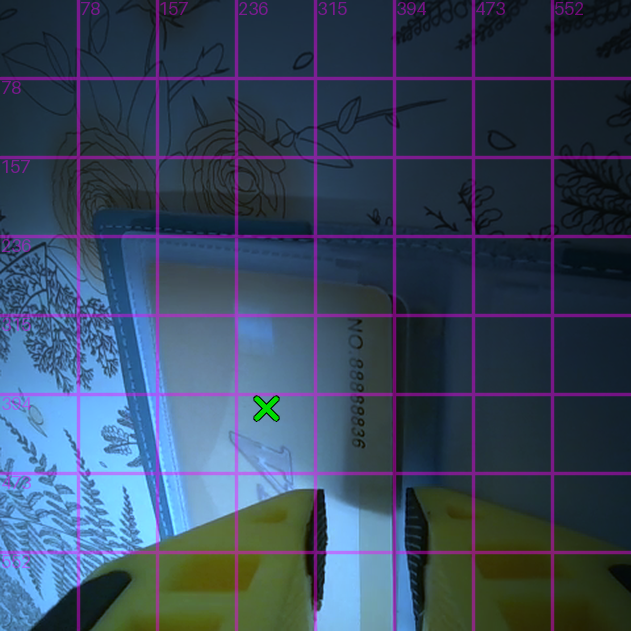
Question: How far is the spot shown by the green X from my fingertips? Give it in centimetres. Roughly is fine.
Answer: 3 cm

